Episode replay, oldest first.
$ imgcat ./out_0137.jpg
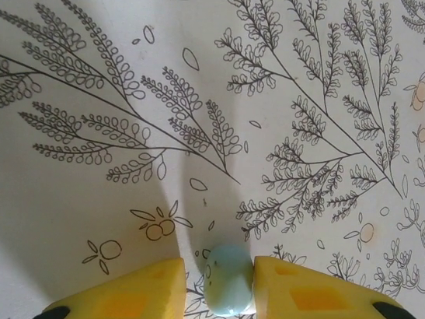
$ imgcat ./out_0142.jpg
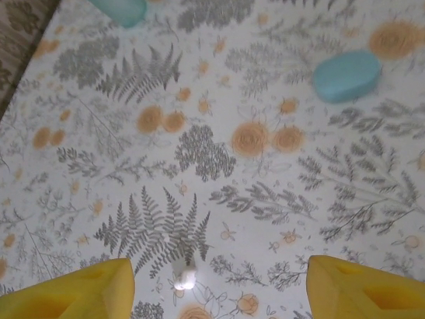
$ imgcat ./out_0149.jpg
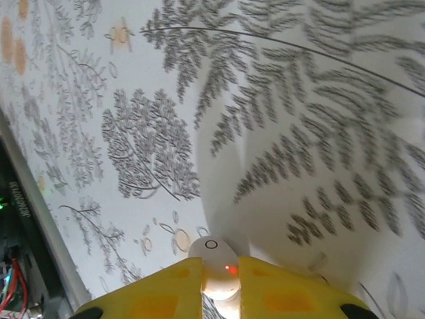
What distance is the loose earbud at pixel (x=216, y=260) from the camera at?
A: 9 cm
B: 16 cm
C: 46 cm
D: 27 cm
A
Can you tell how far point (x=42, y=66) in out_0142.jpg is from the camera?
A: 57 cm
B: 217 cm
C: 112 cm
A
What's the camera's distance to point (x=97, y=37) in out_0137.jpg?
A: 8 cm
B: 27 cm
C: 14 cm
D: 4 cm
A
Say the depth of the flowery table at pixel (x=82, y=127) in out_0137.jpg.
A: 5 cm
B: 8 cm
B
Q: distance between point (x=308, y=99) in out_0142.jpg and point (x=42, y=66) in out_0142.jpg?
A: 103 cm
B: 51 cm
B
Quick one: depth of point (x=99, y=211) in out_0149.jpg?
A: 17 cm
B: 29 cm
A
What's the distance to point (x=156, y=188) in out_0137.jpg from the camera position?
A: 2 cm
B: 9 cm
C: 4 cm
B
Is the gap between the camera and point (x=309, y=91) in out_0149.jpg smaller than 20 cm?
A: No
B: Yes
B
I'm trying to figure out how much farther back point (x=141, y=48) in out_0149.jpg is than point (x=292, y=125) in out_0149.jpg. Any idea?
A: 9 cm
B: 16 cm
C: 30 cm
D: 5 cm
D
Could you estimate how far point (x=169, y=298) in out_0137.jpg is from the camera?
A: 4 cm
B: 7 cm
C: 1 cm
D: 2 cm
B
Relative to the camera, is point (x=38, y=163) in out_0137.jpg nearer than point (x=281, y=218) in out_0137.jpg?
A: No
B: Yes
B
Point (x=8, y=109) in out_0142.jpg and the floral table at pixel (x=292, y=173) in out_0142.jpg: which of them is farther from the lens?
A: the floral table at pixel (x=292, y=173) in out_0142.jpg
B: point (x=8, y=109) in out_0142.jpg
B
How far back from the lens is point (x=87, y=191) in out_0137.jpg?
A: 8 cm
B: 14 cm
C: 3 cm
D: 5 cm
A
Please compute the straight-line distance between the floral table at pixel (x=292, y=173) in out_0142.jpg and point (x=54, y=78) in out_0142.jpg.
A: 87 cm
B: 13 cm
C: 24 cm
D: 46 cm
D
